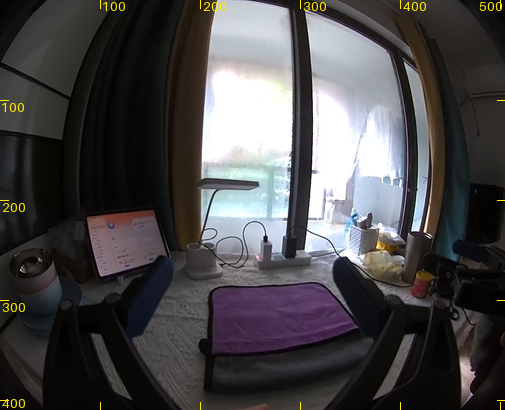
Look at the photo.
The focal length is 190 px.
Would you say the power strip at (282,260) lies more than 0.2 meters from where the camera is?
yes
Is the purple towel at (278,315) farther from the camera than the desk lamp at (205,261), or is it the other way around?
the desk lamp
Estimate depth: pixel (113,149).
~0.492 meters
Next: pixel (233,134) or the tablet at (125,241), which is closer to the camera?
the tablet at (125,241)
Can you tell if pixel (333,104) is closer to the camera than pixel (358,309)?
no
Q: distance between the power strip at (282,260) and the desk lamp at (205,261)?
~0.242 meters
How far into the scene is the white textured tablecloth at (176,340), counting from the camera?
~0.258 meters
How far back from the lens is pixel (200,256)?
~0.530 meters
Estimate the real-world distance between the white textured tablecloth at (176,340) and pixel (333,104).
~1.015 meters
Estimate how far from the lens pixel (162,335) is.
~0.261 meters
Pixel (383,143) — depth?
~0.884 meters
